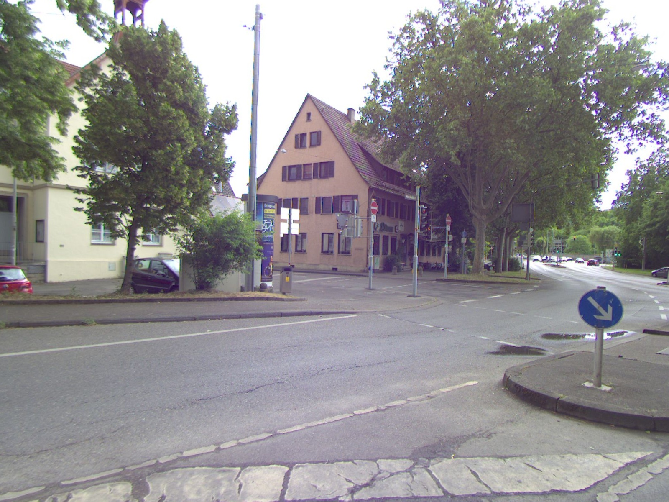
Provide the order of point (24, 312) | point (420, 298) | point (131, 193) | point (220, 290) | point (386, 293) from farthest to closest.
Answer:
point (386, 293) → point (420, 298) → point (220, 290) → point (131, 193) → point (24, 312)

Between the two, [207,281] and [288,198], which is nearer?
[207,281]

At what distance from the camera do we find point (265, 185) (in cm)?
3768

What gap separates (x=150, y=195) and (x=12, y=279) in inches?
230

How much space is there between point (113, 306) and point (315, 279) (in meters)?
14.9

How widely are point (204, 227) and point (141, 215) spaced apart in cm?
170

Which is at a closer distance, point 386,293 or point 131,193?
point 131,193

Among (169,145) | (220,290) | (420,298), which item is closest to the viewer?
(169,145)

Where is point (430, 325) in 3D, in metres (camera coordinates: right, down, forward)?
(2.06, 1.54, 8.88)

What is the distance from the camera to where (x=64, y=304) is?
8.63 m

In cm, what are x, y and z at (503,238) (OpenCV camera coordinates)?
(1836, -128, 4514)

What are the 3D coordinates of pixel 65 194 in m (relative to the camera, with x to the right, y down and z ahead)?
(-13.47, -2.71, 20.37)

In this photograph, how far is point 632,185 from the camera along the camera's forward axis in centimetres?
7880

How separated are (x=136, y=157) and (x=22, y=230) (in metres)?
13.9

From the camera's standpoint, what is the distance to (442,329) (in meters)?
8.56

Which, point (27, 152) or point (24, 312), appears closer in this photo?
point (24, 312)

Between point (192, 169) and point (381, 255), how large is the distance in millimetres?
25379

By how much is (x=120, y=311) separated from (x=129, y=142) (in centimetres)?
394

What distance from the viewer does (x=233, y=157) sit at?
11.5 m

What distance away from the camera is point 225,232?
37.4 feet

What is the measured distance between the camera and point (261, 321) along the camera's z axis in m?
8.56

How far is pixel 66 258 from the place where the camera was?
67.0 feet

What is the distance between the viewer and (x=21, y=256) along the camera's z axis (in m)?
20.6
